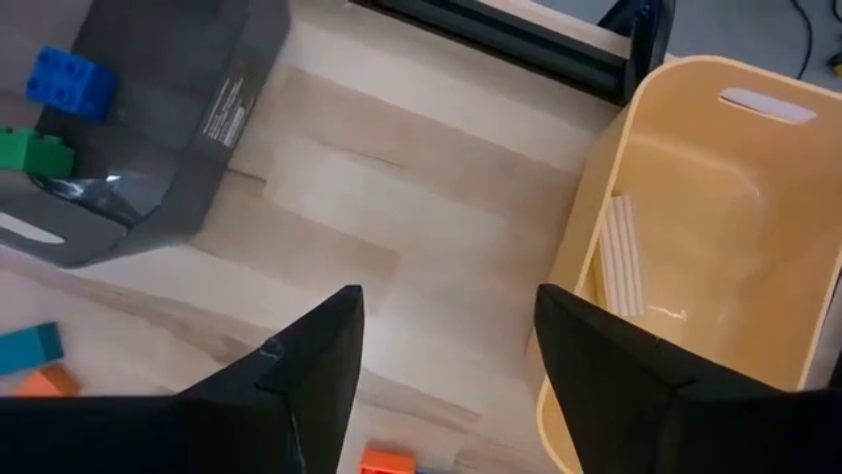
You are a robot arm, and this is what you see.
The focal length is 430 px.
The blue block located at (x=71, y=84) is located 28 centimetres from the end effector's fingertips.
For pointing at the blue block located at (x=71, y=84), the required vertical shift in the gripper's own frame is up.
